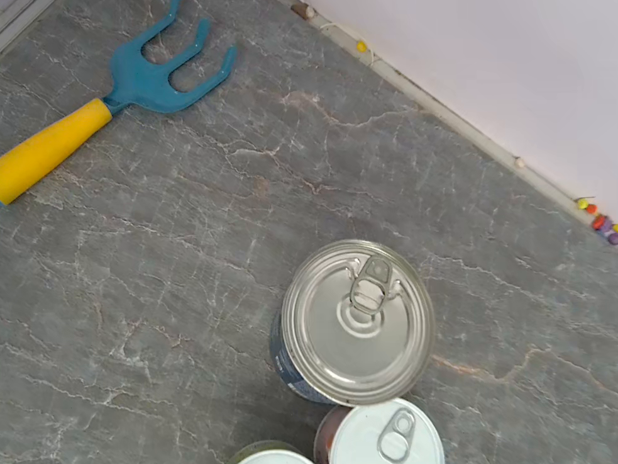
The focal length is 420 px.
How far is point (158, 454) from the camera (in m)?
0.30
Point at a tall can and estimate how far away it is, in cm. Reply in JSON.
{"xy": [351, 336], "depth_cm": 22.9}
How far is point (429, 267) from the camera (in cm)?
36.7
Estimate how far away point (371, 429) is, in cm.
26.8
